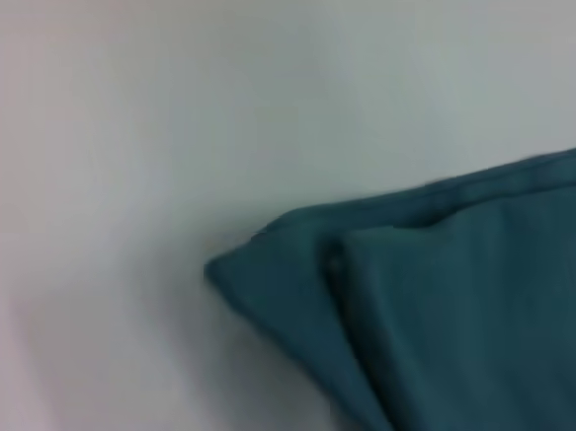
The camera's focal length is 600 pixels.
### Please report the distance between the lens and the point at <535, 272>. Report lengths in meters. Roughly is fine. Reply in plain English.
The camera is separated from the point at <535, 272> by 0.30 m.

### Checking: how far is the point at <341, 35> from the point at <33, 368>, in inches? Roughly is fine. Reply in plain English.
The real-world distance between the point at <341, 35> and the point at <33, 368> is approximately 8 in.

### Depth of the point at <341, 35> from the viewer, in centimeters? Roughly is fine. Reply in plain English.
The camera sees the point at <341, 35> at a depth of 32 cm.

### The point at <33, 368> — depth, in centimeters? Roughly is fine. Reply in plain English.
The point at <33, 368> lies at roughly 20 cm from the camera.

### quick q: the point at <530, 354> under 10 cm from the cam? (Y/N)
N.

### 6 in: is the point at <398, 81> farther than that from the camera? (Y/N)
Y.

